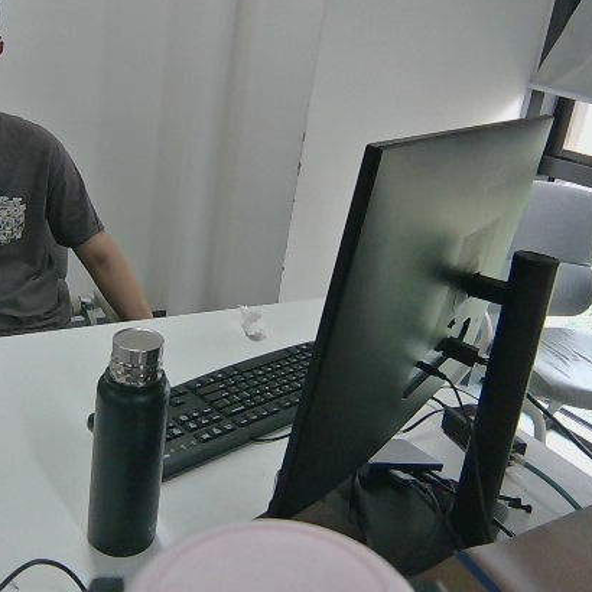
1. If the fingers spread to 3.7 inches, is the dark bottle narrow enough for them?
Yes
2. In the frame, which way do you look from the monitor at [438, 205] to find the dark bottle: down or up?
Down
3. Seen in the photo, is the dark bottle positioned left or right of the monitor?
Left
